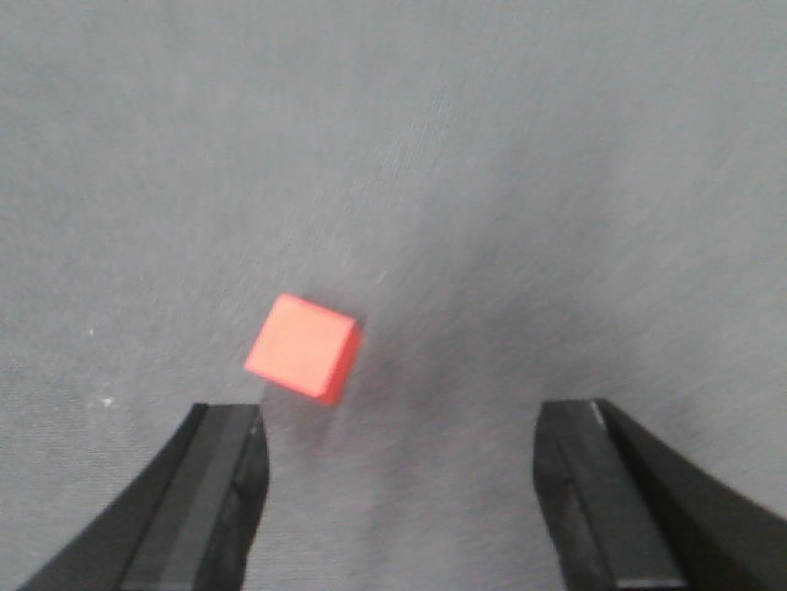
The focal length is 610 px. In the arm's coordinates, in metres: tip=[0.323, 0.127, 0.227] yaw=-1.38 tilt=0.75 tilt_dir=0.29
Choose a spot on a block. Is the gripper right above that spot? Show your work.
Block: pixel (308, 345)
Spot straight below the gripper: (417, 477)
Gap right in the picture ≈ -0.045 m
Gap up in the picture ≈ 0.051 m
Picture right, in the arm's axes = (cos(yaw), sin(yaw)) = (cos(-1.38), sin(-1.38)) = (0.190, -0.982)
Picture up, in the arm's axes = (-sin(yaw), cos(yaw)) = (0.982, 0.190)
Move = gap right × picture right + gap up × picture up = -0.045 × (0.190, -0.982) + 0.051 × (0.982, 0.190) = (0.042, 0.054) m
Target = tip + move = (0.323, 0.127) + (0.042, 0.054) = (0.365, 0.181) m
Length of the move = √(0.042² + 0.054²) = 0.068 m
Lined up (within 0.02 m)? 0.068 ≥ 0.02, so no
